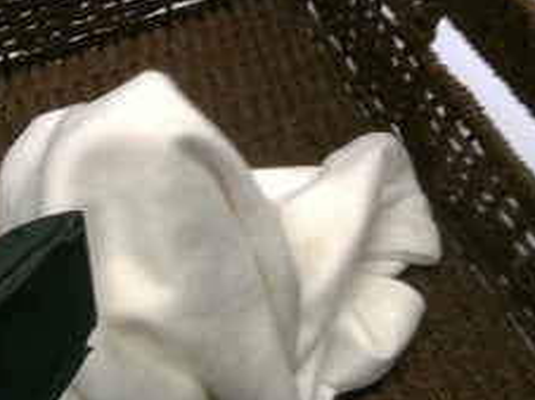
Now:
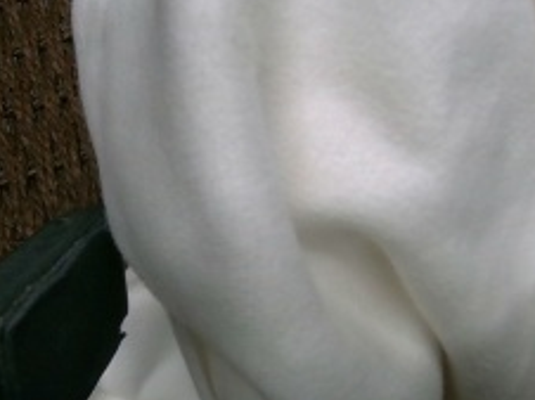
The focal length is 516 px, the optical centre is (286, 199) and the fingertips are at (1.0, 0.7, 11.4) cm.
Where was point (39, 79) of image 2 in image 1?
out of view
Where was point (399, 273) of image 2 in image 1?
[165, 340]
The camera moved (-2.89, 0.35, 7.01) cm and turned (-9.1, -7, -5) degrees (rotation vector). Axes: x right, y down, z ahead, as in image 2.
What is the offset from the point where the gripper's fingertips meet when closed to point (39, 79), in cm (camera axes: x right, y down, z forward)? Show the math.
In image 1: out of view, so can't triangulate
Estimated depth ≈ 18.4 cm
Right of the camera = (x − centre x) × depth ÷ focal length = (39 − 286) × 18.4 ÷ 516 = -8.8 cm
Down from the camera = (y − centre y) × depth ÷ focal length = (79 − 199) × 18.4 ÷ 516 = -4.3 cm
Offset = (right, down, depth) − fingertips = (-8.8, -4.3, 18.4) − (1.0, 0.7, 11.4) = (-9.8, -5.0, 7.0) cm
Between the fingers? no
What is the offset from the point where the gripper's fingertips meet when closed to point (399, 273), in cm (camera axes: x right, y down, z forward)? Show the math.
In image 1: (165, 340)
Lens distortion: small
Corrected for the turn = (165, 340) rotated by (9.1, 7, 5) degrees = (225, 245)
Shift in x = 225 − 399 = -174 px
Pixels from centre = 225 − 286 = -61 px
Depth = (focal length × move right − pixels from centre × move ahead) ÷ shift = (516 × (-2.89) − (-61) × 7.01) ÷ (-174) = (-1491.24 − (-427.61)) ÷ (-174) = -1063.63 ÷ (-174) = 6.1 cm
Right of the camera = (x − centre x) × depth ÷ focal length = (399 − 286) × 6.1 ÷ 516 = 1.3 cm
Down from the camera = (y − centre y) × depth ÷ focal length = (273 − 199) × 6.1 ÷ 516 = 0.9 cm
Offset = (right, down, depth) − fingertips = (1.3, 0.9, 6.1) − (1.0, 0.7, 11.4) = (0.3, 0.2, -5.3) cm
Between the fingers? no
